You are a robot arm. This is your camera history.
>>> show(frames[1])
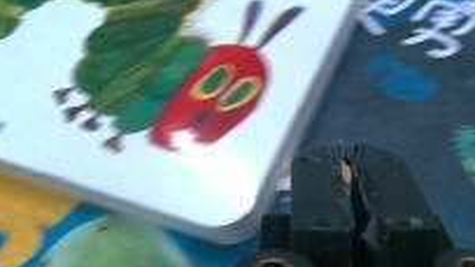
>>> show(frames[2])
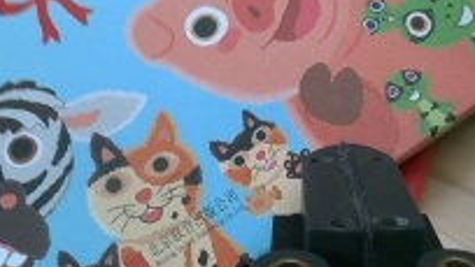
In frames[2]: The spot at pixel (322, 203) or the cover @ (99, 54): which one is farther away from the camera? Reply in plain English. My answer is the cover @ (99, 54).
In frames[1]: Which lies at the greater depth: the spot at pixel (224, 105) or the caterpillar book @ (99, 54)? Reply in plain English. The caterpillar book @ (99, 54) is farther.
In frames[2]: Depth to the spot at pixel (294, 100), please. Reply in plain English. Roughly 11.8 cm from the viewpoint.
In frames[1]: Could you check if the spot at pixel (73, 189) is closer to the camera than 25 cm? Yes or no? Yes
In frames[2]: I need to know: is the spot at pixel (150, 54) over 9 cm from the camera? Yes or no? Yes
